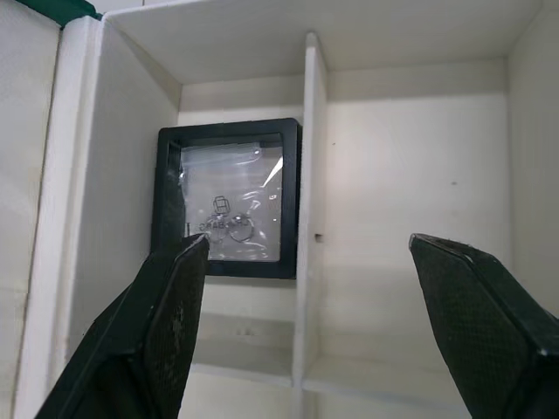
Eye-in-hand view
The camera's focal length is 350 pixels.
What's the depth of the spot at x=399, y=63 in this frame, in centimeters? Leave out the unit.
15.5
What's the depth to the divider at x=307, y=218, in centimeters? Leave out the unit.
12.7
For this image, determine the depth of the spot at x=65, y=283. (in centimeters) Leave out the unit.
12.6
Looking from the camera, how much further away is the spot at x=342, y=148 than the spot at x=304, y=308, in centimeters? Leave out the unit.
3.6
